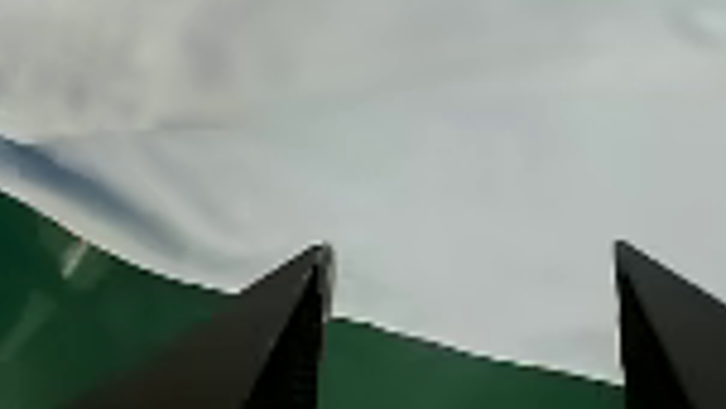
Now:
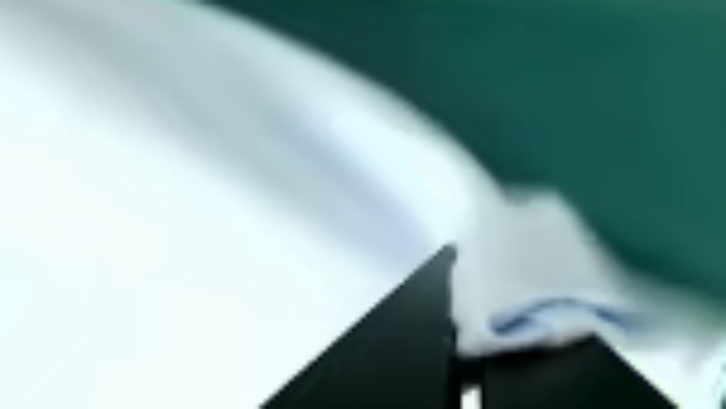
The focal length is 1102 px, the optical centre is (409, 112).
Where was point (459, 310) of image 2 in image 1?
moved
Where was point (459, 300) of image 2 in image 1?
moved
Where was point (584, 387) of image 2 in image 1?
on the gripper
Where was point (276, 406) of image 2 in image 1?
on the gripper
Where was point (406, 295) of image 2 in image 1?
on the gripper
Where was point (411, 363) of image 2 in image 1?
on the gripper
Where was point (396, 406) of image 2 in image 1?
on the gripper
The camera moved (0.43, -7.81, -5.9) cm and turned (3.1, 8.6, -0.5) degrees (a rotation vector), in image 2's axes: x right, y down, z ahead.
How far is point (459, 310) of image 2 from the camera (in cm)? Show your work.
Same point in image 1: it moved, so can't triangulate
Depth by eye ~ 14.6 cm
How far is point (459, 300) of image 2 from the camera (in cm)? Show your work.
Same point in image 1: it moved, so can't triangulate
Depth by eye ~ 14.6 cm
